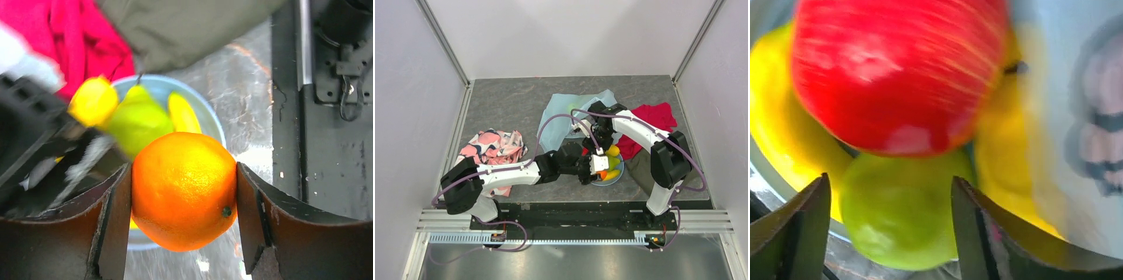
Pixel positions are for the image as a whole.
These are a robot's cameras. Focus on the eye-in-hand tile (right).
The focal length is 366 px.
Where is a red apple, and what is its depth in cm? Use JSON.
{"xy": [897, 42], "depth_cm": 10.1}
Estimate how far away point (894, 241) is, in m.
0.157
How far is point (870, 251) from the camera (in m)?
0.166
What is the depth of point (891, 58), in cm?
10.1
